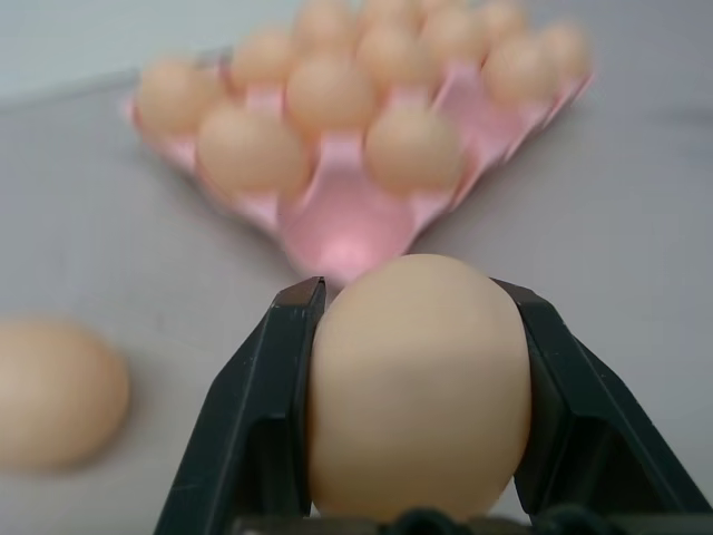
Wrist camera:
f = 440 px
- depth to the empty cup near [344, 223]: 0.175 m
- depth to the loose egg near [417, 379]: 0.064 m
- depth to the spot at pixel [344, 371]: 0.066 m
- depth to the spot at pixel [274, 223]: 0.149 m
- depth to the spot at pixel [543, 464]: 0.064 m
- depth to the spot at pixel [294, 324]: 0.073 m
